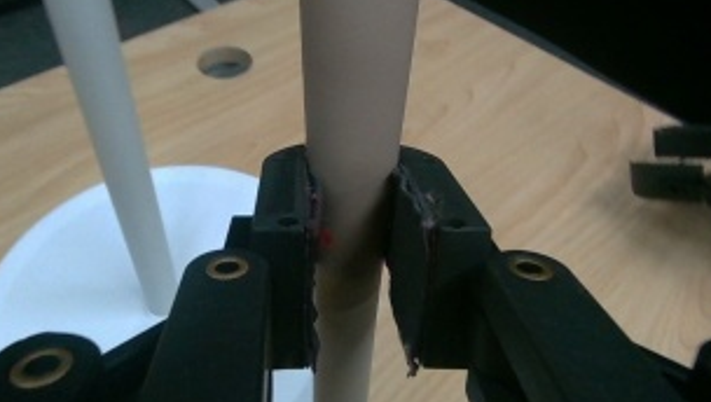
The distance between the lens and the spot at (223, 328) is 6.0 centimetres.
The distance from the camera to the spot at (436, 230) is 7.9 centimetres.
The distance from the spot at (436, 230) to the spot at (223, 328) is 3.5 centimetres.
